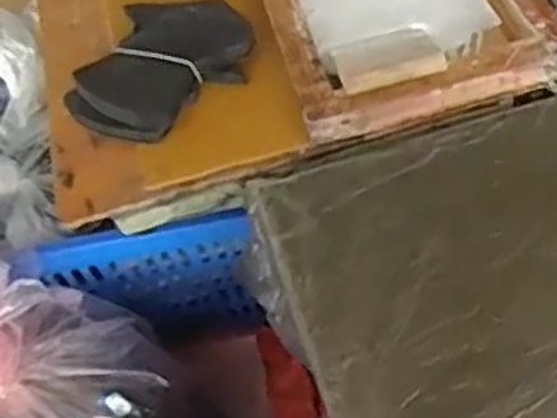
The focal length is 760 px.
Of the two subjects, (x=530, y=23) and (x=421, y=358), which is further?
(x=530, y=23)

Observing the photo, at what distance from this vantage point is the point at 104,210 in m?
0.772

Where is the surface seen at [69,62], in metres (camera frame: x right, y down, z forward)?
(-0.198, -0.148, 0.878)

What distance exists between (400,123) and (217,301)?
43.3 cm

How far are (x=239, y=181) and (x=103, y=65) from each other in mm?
188

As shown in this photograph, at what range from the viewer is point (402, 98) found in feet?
2.368

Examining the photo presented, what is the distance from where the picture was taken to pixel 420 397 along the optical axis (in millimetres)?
583

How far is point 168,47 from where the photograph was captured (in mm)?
837

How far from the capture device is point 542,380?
1.888ft

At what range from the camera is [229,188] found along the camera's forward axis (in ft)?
2.512

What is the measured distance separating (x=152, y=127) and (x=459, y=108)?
0.955ft

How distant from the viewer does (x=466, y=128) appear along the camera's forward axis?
70.9 cm

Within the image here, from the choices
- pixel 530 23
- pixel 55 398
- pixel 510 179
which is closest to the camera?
pixel 510 179

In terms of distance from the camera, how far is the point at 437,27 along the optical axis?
2.669 ft

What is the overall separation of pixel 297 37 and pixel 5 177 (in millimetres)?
427

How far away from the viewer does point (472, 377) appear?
1.927ft

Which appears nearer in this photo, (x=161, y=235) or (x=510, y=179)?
(x=510, y=179)

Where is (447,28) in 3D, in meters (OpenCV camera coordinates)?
(0.180, -0.195, 0.812)

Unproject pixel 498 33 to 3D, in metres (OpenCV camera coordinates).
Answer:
(0.228, -0.186, 0.780)

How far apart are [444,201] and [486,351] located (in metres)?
0.142

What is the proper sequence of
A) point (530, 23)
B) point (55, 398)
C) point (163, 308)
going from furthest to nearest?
1. point (163, 308)
2. point (55, 398)
3. point (530, 23)

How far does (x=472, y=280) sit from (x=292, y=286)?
5.98 inches

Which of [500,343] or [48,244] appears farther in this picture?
[48,244]
